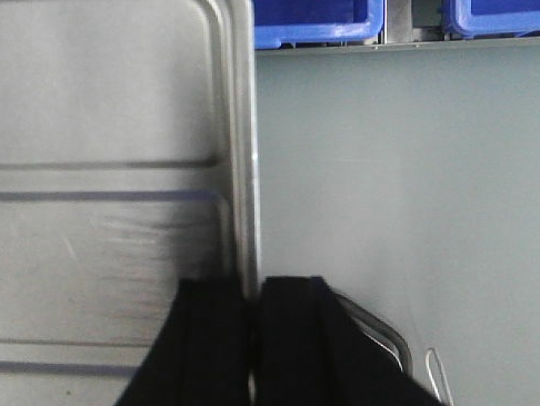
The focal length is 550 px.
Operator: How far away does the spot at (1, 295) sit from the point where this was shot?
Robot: Roughly 5.5in from the viewpoint.
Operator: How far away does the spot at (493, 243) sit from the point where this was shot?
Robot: Roughly 36.9in from the viewpoint.
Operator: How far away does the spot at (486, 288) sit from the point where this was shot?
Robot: Roughly 37.3in from the viewpoint.
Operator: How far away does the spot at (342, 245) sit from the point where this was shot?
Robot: Roughly 37.2in from the viewpoint.
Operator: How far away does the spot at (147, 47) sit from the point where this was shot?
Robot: Roughly 4.7in from the viewpoint.
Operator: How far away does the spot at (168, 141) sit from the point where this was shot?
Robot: Roughly 4.9in from the viewpoint.
